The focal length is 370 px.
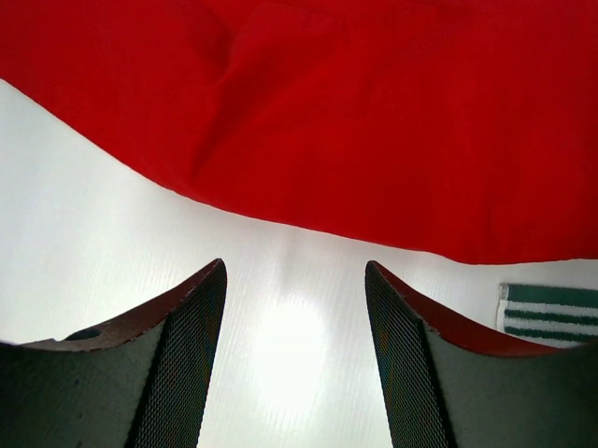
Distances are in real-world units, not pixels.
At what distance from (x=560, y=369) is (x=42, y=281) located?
0.446m

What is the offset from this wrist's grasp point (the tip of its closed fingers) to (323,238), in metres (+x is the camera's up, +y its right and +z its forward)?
(0.004, 0.025, 0.204)

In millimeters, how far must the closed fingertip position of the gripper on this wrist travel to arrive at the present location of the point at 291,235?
207

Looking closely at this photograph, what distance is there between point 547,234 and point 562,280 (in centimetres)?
4.8

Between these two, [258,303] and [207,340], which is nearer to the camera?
[207,340]

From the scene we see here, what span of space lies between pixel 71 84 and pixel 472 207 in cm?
41.9

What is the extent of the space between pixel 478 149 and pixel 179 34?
30.6cm

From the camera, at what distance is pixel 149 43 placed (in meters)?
0.366

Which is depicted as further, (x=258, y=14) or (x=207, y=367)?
(x=258, y=14)

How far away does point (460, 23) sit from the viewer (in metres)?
0.332

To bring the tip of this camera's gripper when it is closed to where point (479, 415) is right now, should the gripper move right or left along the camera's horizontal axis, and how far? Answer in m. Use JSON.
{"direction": "right", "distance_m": 0.032}

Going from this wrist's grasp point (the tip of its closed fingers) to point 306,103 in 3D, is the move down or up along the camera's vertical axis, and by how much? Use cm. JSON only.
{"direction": "up", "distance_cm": 13.3}

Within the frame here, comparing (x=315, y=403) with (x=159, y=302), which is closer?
(x=159, y=302)

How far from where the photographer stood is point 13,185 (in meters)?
0.384

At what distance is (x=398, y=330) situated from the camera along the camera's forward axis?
0.319 feet

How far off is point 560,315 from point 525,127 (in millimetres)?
173

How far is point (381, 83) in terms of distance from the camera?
33.9cm

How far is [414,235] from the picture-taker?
0.332 m

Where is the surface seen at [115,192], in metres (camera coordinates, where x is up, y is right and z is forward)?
(0.032, -0.190, 0.374)

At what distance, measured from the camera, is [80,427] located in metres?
0.057

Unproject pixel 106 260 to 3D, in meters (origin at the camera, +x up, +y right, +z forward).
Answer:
(-0.038, -0.197, 0.370)

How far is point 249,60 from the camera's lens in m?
0.338

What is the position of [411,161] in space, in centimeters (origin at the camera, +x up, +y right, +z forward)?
(5.7, 10.2, 33.4)

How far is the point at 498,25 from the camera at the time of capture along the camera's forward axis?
329 millimetres

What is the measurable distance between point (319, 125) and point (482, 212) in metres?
0.169
